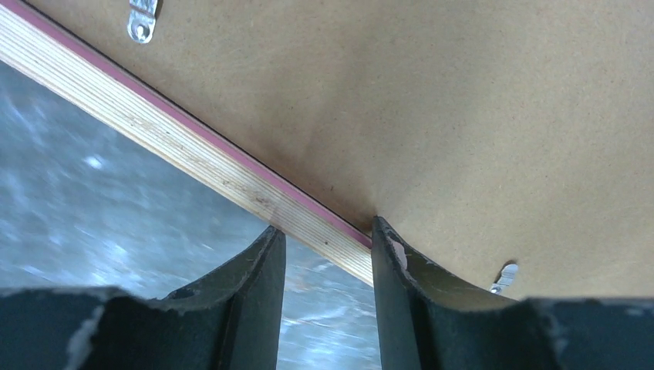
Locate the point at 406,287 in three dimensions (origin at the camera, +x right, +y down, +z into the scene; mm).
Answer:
(17, 23, 75)

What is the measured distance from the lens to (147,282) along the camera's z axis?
0.527 ft

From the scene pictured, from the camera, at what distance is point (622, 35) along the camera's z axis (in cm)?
13.1

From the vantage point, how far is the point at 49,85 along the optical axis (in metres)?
0.112

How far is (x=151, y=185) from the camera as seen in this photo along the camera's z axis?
0.460 feet

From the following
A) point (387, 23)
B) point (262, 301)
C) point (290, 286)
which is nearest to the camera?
point (262, 301)

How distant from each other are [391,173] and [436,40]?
55mm

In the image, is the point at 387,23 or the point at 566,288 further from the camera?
the point at 566,288

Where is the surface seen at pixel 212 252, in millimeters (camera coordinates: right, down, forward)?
(-57, 31, 158)

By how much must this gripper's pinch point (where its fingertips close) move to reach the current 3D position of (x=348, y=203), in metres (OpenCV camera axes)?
(0.009, -0.011, 0.000)

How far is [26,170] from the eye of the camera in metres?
0.131

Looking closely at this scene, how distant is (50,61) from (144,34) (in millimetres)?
31

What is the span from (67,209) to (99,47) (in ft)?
0.236

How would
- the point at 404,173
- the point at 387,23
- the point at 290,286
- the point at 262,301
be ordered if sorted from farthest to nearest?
1. the point at 290,286
2. the point at 404,173
3. the point at 387,23
4. the point at 262,301

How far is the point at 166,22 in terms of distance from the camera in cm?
11.0

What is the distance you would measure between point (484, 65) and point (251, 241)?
12.5 cm

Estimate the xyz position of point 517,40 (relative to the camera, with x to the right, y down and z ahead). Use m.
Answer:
(0.070, -0.056, 0.126)

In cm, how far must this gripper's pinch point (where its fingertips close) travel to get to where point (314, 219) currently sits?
0.8

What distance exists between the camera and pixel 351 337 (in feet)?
0.635

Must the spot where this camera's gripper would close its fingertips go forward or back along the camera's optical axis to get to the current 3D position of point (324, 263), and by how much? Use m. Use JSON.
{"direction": "forward", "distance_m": 0.018}

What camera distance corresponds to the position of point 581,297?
0.195 metres

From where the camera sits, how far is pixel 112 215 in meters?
0.144

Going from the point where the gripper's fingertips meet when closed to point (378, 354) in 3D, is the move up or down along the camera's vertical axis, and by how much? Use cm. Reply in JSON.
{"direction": "down", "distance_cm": 8.5}

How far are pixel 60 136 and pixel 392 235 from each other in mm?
132

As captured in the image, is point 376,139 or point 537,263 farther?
point 537,263

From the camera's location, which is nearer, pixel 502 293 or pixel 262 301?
pixel 262 301

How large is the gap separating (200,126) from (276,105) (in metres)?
0.030
